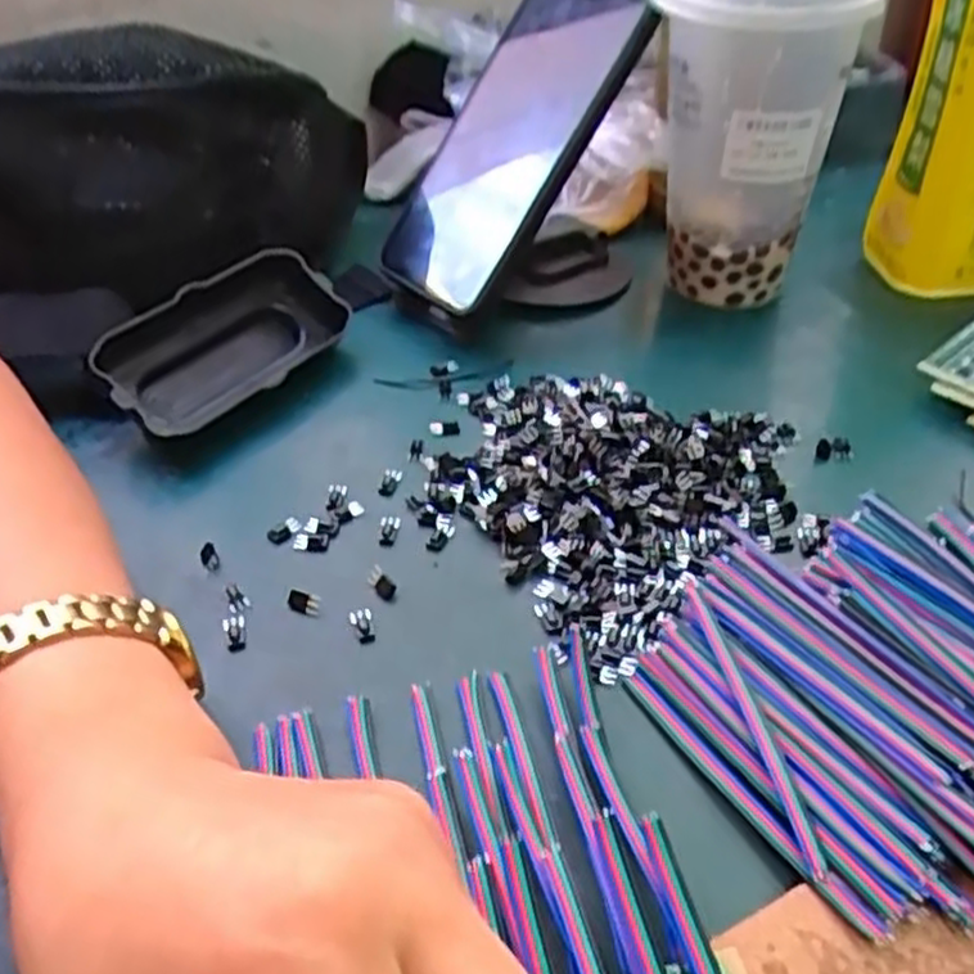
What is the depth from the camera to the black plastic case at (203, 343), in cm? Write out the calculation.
Edge pixels: (115, 403), (327, 279)
Real size across the view ≈ 10.6 cm
Apparent size = √((327 - 115)² + (403 - 279)²) = 246 px
Focal length ≈ 920 px
Distance = focal length × real size / apparent size = 920 × 10.6 / 246 = 39.6 cm
